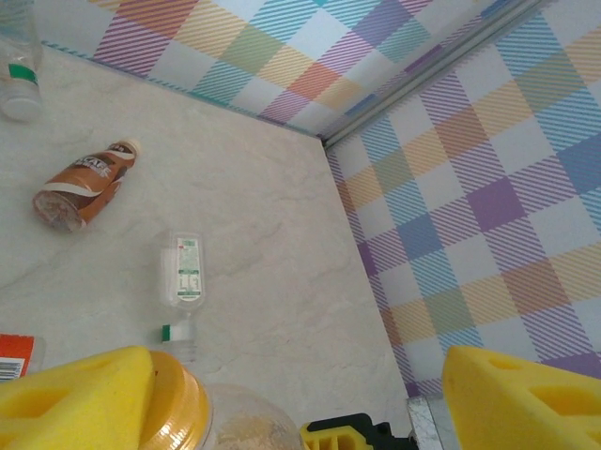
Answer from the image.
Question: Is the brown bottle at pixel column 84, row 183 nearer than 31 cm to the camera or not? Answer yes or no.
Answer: No

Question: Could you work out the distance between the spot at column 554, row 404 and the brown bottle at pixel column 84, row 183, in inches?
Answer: Around 17.4 in.

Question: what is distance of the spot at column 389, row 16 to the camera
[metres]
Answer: Around 0.668 m.

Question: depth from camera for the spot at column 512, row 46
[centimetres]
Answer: 73.7 cm, roughly.

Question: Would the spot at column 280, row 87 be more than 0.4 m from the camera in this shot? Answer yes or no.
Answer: Yes

